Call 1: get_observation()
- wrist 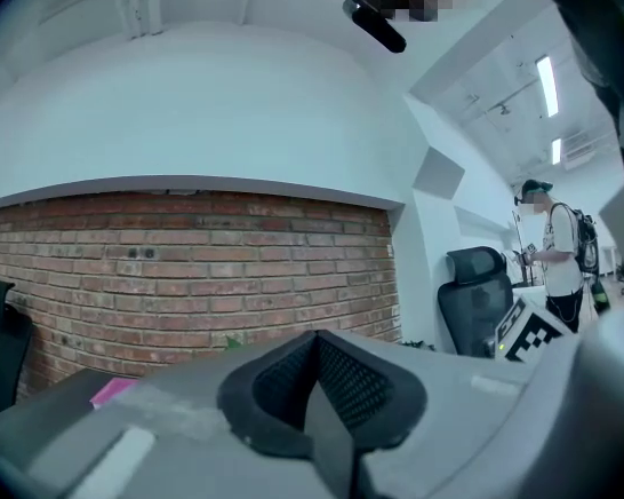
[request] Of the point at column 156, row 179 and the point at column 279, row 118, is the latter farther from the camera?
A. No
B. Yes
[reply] B
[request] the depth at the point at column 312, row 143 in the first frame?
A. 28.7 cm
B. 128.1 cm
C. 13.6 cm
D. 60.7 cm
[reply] D
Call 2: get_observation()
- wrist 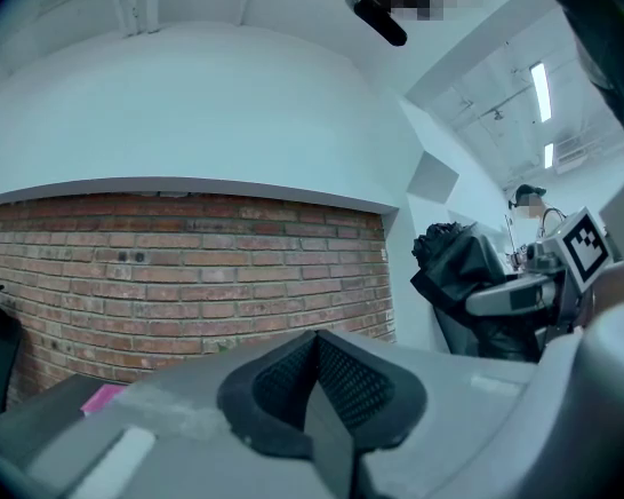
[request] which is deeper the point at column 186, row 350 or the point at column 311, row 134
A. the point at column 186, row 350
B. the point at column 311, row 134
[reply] B
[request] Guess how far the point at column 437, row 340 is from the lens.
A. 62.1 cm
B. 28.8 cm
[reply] A
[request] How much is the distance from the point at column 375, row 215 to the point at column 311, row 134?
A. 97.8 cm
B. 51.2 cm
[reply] B
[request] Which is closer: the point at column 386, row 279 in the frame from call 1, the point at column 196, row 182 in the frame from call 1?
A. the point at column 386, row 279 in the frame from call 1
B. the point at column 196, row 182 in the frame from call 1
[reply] B
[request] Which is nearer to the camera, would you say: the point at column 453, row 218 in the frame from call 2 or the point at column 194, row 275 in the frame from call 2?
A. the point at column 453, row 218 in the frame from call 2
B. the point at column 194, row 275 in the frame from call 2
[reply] B
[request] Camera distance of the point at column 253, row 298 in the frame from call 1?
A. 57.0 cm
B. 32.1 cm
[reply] A
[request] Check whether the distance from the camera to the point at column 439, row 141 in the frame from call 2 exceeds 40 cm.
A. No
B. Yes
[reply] B
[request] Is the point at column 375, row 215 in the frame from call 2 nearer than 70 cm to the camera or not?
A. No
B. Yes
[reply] A
